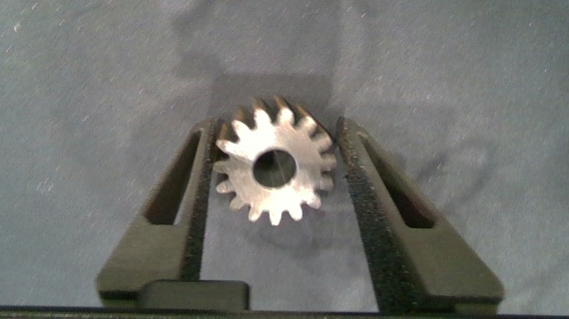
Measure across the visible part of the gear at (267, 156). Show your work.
Actual span ≈ 4.0 cm
Edges: (237, 119), (306, 204)
Apparent span = sqrt((306 - 237)^2 + (204 - 119)^2) = 109 px
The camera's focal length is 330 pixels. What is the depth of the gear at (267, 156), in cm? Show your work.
Depth = focal length * actual span / apparent span = 330 * 4.0 / 109 = 12.1 cm
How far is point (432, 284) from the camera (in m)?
0.063
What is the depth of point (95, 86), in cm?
12.4
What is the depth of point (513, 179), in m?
0.144
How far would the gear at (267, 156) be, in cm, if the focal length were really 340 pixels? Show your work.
Depth = focal length * actual span / apparent span = 340 * 4.0 / 109 = 12.5 cm
